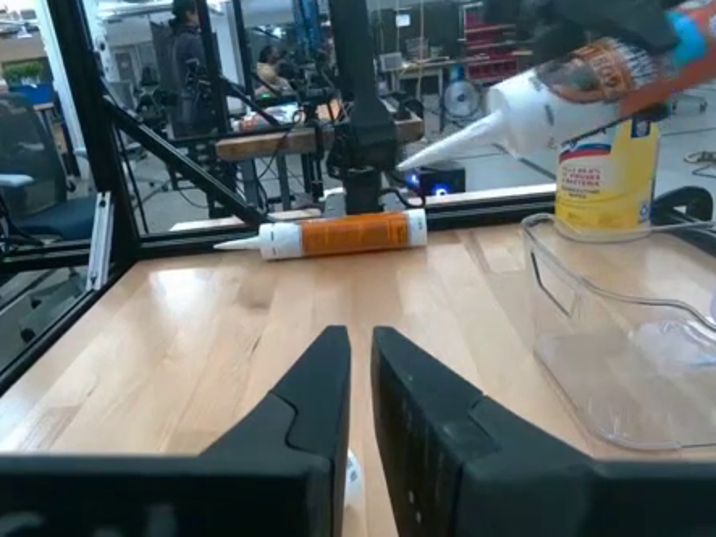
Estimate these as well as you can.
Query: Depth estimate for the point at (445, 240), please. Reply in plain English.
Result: The point at (445, 240) has a depth from the camera of 710 mm.
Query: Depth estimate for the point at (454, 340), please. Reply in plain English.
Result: The point at (454, 340) has a depth from the camera of 473 mm.
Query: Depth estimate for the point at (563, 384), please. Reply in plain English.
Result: The point at (563, 384) has a depth from the camera of 396 mm.
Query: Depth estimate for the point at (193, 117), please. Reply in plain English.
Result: The point at (193, 117) has a depth from the camera of 2483 mm.
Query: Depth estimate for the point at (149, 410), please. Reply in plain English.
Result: The point at (149, 410) has a depth from the camera of 408 mm.
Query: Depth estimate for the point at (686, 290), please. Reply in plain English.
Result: The point at (686, 290) has a depth from the camera of 518 mm.
